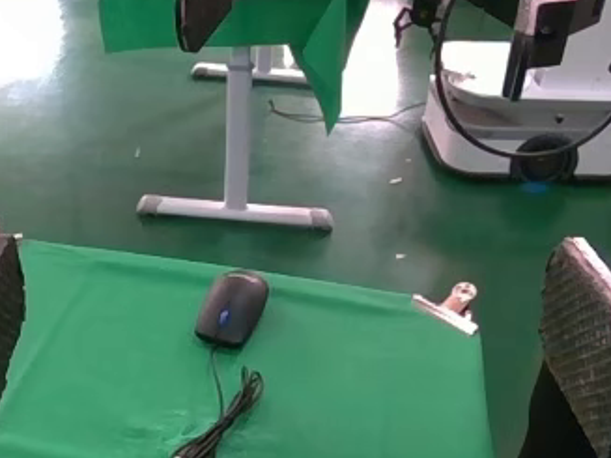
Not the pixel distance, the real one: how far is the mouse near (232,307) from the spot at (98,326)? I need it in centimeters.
14.5 cm

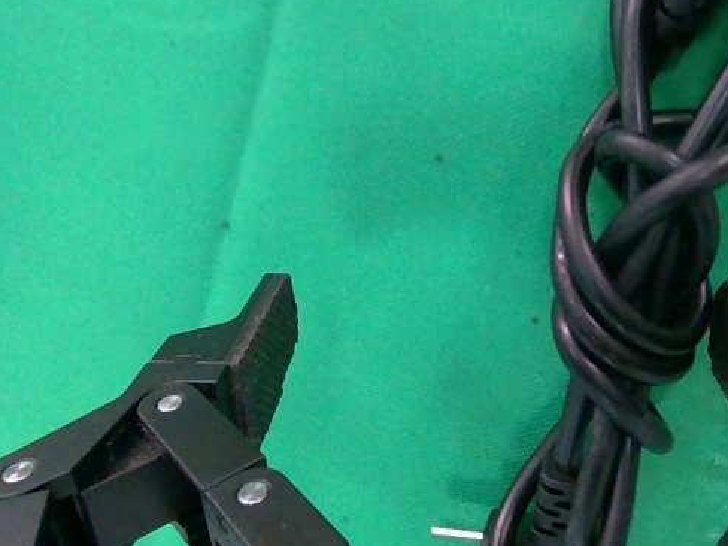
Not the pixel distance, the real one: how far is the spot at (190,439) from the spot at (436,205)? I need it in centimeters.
9.9 cm

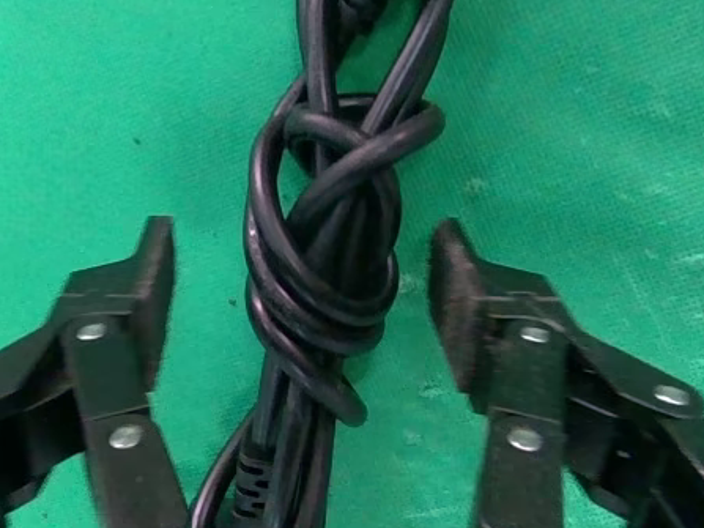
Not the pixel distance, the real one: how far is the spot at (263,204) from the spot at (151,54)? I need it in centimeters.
6.6 cm

